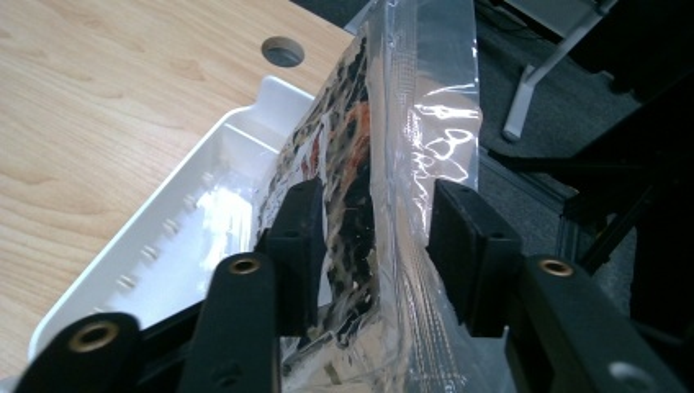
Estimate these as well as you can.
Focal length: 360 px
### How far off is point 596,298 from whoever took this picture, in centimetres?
About 6.1 cm.

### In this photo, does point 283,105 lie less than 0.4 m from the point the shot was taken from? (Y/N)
Y.

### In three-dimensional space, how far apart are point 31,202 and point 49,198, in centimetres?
About 1.1 cm.

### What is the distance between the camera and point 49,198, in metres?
About 0.276 m.

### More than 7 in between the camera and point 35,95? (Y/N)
Y.

